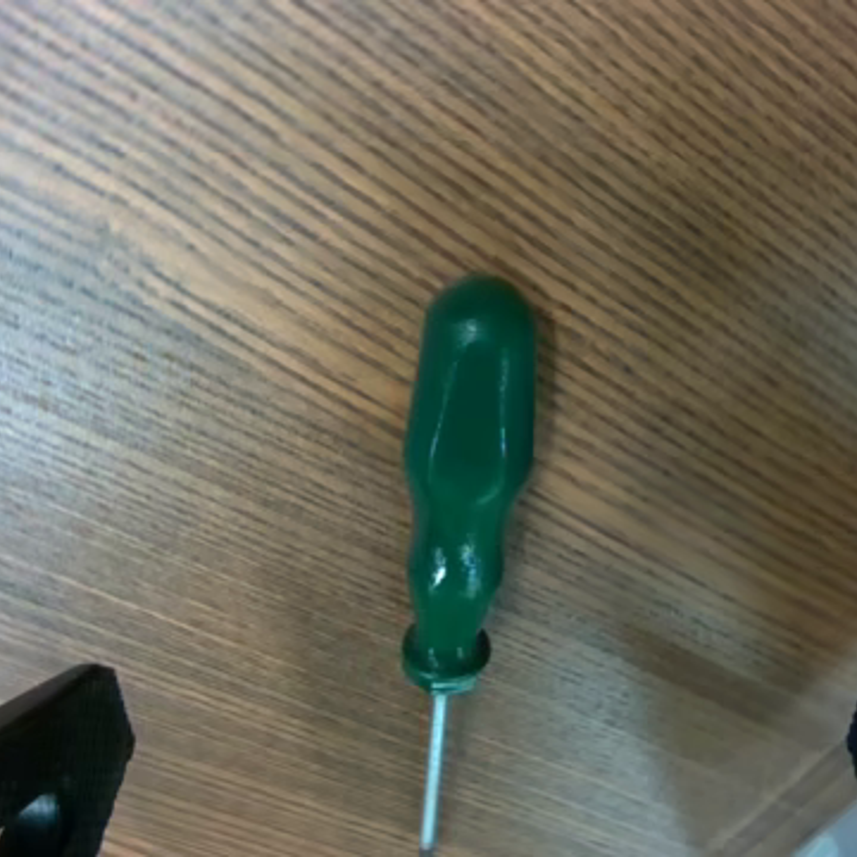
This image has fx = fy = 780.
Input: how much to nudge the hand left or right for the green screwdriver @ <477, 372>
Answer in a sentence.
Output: The left/right gap between the gripper fingers and the green screwdriver @ <477, 372> measures 0.2 cm left.
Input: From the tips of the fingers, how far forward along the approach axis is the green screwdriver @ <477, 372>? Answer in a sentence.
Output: The approach-axis offset between the TCP and the green screwdriver @ <477, 372> is 2.9 cm.
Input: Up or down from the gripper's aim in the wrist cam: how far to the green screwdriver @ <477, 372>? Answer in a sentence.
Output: In the gripper's frame, the green screwdriver @ <477, 372> sits relative to its pointing line, up or down, at 3.2 cm up.
